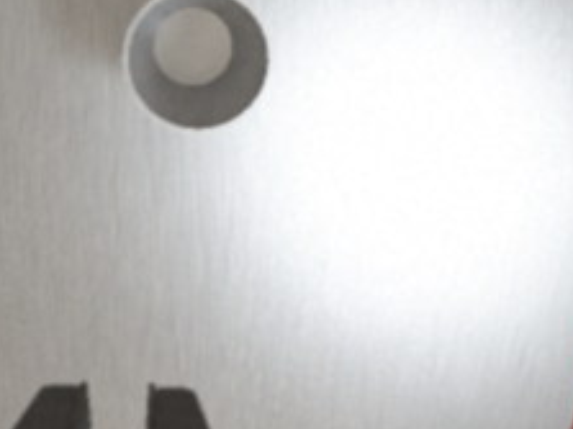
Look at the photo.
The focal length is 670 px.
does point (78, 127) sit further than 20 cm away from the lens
yes
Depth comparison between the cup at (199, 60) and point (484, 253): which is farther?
point (484, 253)
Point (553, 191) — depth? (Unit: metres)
0.518 m
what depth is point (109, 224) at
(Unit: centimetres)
46.3 cm
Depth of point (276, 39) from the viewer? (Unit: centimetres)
44.1 cm
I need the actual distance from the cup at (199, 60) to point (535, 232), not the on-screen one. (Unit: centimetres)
30.2 cm
